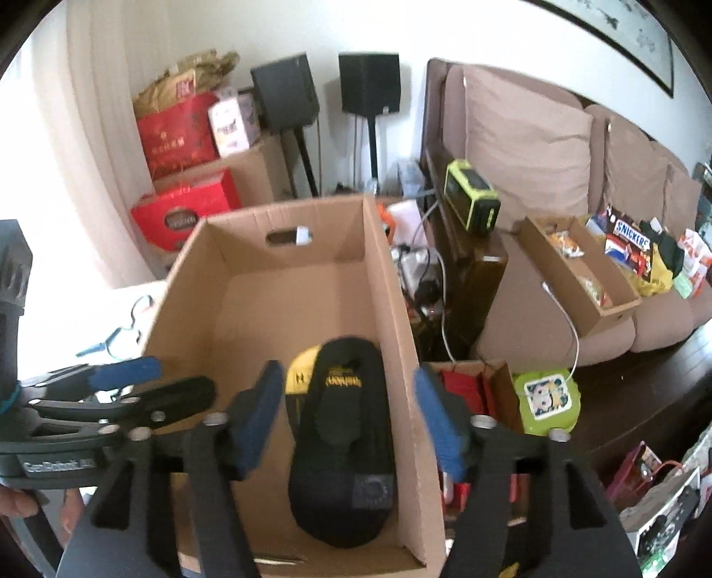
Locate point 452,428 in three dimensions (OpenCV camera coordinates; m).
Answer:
(0.032, 0.041, 0.073)

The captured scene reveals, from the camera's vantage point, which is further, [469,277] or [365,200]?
[469,277]

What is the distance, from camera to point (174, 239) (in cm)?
68.3

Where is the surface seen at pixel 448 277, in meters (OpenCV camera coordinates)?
(0.204, -0.036, 0.538)

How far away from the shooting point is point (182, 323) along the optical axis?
0.267 m

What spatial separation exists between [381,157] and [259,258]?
32.98 inches

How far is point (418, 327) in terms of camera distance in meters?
0.600

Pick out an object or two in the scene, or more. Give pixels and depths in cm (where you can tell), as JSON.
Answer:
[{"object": "brown sofa", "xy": [556, 177], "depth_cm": 62.7}, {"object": "shallow cardboard tray", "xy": [578, 276]}, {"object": "green speaker", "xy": [471, 200], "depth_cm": 43.1}, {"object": "green lunch box", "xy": [547, 395], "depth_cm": 51.3}]

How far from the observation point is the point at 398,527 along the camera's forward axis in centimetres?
17.3

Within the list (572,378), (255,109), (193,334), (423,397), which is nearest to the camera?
(423,397)

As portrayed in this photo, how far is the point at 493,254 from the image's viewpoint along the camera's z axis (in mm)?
428

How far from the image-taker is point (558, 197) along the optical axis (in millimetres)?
647

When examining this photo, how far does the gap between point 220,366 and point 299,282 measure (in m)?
0.162

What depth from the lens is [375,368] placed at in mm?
280

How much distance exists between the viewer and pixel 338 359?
29.3cm

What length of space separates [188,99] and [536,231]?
0.994m

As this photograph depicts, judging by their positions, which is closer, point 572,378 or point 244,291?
point 244,291

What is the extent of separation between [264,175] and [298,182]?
0.356 meters
